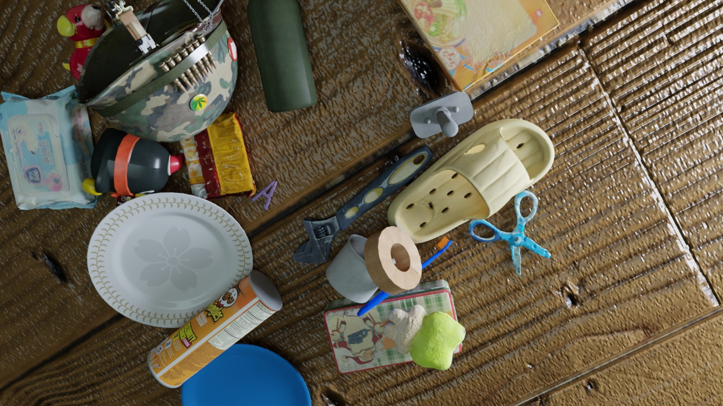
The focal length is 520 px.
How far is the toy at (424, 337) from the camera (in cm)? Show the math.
Opposite edges: (389, 314), (456, 348)
Physical size ≈ 11.2 cm
Size in the image = √((456 - 389)² + (348 - 314)²) = 75 px
Distance from the camera = focal length × physical size / size in the image = 520 × 11.2 / 75 = 77.7 cm
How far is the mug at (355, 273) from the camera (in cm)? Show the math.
Opposite edges: (353, 234), (353, 302)
Physical size ≈ 10.3 cm
Size in the image = 302 - 234 = 68 px
Distance from the camera = focal length × physical size / size in the image = 520 × 10.3 / 68 = 78.8 cm
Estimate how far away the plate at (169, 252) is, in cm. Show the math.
Opposite edges: (86, 259), (252, 259)
Physical size ≈ 25.9 cm
Size in the image = 252 - 86 = 166 px
Distance from the camera = focal length × physical size / size in the image = 520 × 25.9 / 166 = 81.1 cm
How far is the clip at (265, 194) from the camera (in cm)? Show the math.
Opposite edges: (251, 201), (277, 181)
Physical size ≈ 5.0 cm
Size in the image = √((277 - 251)² + (201 - 181)²) = 33 px
Distance from the camera = focal length × physical size / size in the image = 520 × 5.0 / 33 = 78.8 cm
